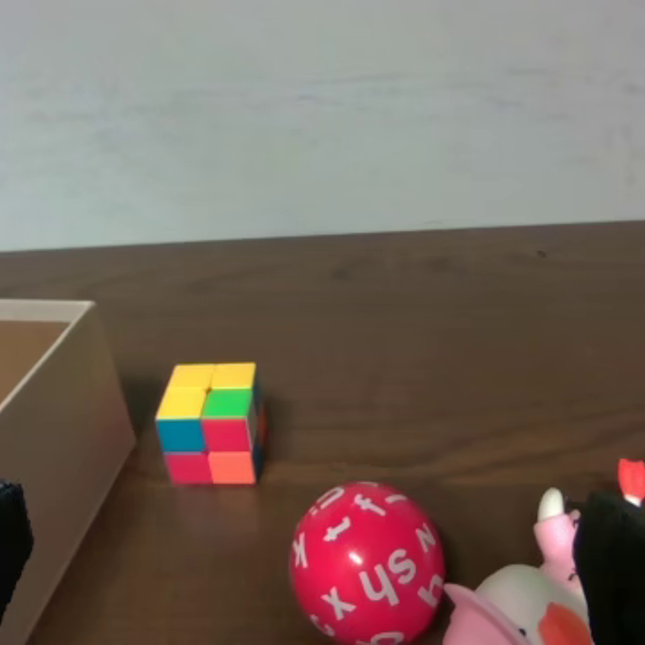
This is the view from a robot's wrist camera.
Moving rightward in the image from the colourful cube located at (210,418), is the gripper heading away from or toward the red ball?
Toward

Viewing this photo on a small screen that starts at the top and scrolls down, which of the red ball or the colourful cube located at (210,418) comes into view first?
The colourful cube

Relative to the gripper, which way, left or right in the camera view, is the colourful cube located at (210,418)'s sideways misalignment?
Left

